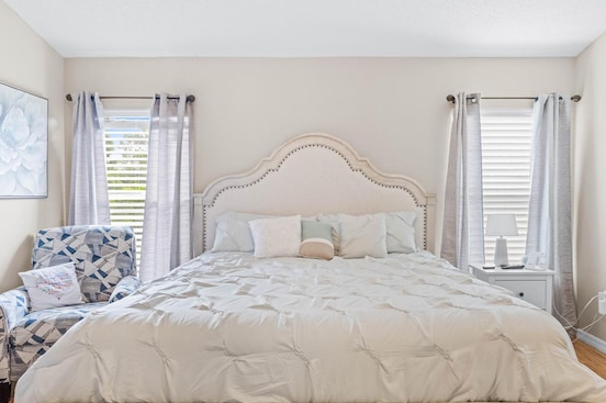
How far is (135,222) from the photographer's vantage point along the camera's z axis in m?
4.32

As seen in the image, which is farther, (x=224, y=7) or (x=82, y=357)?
(x=224, y=7)

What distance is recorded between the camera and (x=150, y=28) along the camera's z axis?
12.4 feet

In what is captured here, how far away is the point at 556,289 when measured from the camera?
4017mm

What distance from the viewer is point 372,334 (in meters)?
1.77

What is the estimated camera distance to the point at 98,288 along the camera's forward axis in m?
3.47

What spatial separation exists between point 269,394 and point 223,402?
17 centimetres

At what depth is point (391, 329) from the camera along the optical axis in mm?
1787

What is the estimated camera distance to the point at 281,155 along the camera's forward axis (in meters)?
4.16

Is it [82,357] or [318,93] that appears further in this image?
[318,93]

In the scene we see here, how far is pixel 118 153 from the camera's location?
4313mm

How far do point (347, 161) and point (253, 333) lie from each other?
257 cm

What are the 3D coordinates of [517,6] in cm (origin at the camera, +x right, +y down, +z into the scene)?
(155, -141, 335)

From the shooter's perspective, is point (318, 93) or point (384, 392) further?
point (318, 93)

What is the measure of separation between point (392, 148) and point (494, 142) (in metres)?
0.94

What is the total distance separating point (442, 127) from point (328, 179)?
3.77 feet

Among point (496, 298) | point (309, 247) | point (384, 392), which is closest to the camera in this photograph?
point (384, 392)

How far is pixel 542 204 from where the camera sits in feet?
13.3

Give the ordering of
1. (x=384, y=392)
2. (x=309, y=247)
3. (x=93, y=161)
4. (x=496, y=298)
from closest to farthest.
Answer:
(x=384, y=392) → (x=496, y=298) → (x=309, y=247) → (x=93, y=161)

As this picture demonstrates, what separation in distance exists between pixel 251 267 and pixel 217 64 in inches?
83.8

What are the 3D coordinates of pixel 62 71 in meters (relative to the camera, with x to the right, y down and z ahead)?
(-2.15, -1.16, 4.24)

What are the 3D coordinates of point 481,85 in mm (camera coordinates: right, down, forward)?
(1617, -1054, 4207)

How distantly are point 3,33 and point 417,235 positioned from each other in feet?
11.6
